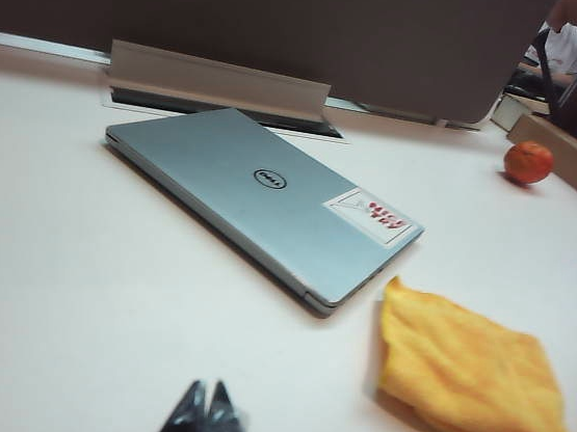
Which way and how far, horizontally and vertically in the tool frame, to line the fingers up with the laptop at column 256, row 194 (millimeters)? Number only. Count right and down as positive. [8, 155]
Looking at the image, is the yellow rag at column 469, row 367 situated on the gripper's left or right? right
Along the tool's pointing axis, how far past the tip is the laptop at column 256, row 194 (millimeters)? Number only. 395
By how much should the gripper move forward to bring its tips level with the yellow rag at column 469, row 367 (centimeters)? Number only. 21.8
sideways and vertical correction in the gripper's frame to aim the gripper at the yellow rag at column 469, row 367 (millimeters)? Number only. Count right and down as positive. [185, 224]
